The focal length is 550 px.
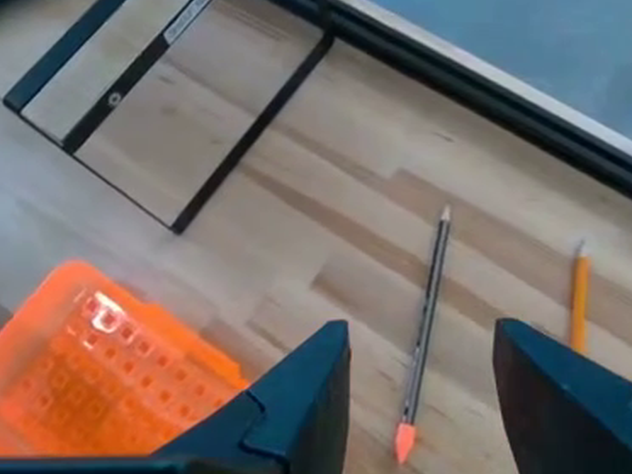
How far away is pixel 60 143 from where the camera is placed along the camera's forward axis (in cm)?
28.3

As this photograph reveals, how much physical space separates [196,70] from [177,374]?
23.9 cm

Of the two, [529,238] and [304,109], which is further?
[304,109]

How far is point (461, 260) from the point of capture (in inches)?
15.25

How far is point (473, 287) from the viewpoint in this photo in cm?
38.1

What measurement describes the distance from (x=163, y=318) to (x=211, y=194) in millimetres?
98

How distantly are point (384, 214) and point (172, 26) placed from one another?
18.8 centimetres

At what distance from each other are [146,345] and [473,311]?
0.747 feet

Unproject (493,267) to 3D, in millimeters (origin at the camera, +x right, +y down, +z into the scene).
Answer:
(128, 22, 383)

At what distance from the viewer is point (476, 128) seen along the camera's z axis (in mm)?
416

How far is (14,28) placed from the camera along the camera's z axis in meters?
0.307

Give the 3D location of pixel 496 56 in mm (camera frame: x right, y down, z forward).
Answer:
(398, -396, 1178)

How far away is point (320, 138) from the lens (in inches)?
16.86

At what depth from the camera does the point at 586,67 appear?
3.795ft

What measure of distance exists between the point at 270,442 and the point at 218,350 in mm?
336

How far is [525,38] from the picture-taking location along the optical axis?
119.1 cm

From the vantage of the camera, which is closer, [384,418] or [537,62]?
[384,418]

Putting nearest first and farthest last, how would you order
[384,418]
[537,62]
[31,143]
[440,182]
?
[384,418] → [440,182] → [31,143] → [537,62]

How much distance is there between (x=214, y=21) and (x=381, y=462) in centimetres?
36.9

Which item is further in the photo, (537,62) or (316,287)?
(537,62)

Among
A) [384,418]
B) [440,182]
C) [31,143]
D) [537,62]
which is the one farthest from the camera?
[537,62]

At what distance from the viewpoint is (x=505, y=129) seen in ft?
1.356

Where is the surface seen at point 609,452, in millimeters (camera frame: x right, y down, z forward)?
(34, 25, 60)
